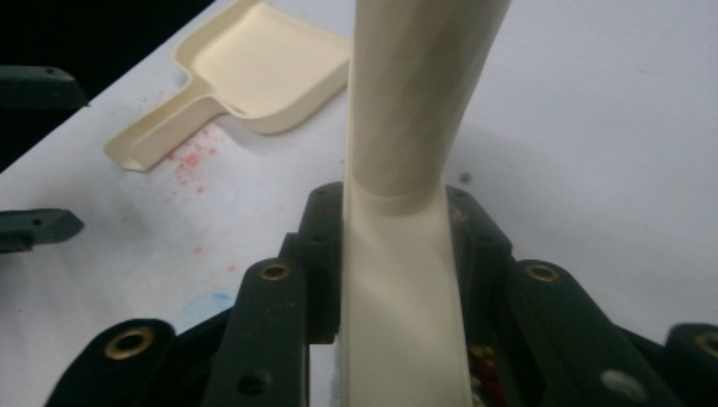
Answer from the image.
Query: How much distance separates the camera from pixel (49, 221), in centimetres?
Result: 16.1 cm
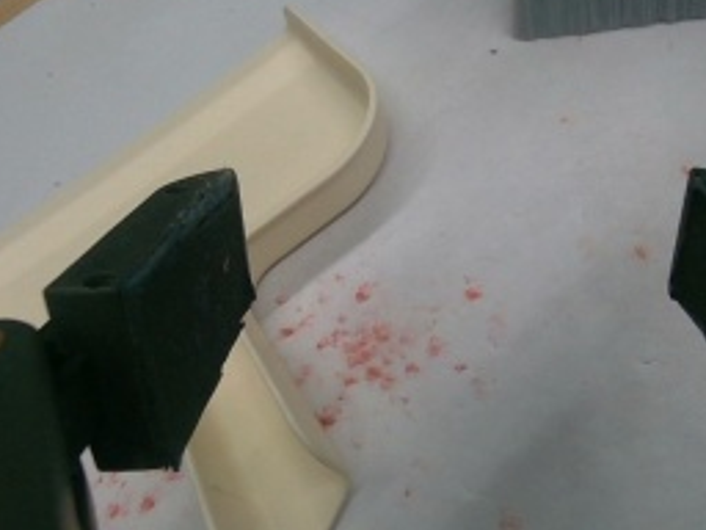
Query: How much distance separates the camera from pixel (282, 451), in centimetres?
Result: 16.0 cm
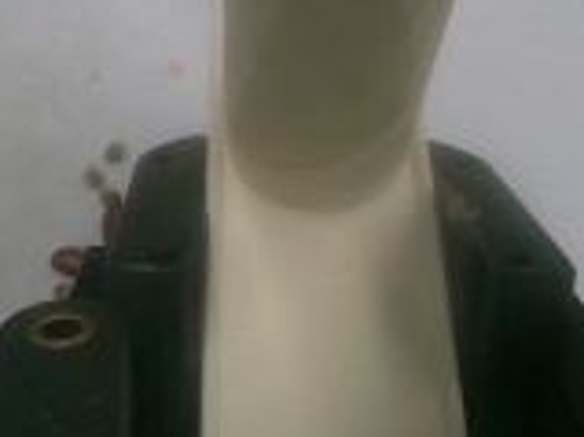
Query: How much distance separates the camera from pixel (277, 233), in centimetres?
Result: 9.2 cm
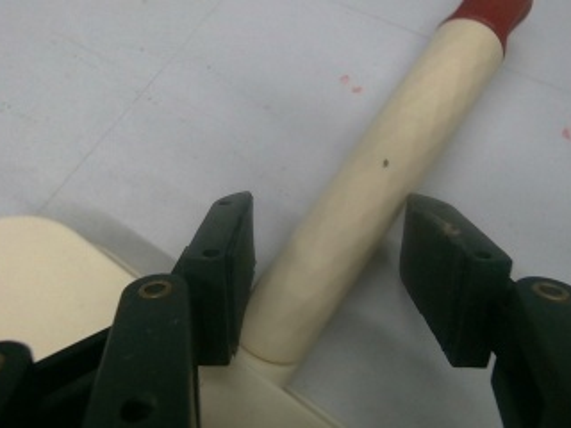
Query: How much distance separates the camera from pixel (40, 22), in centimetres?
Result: 15.6 cm
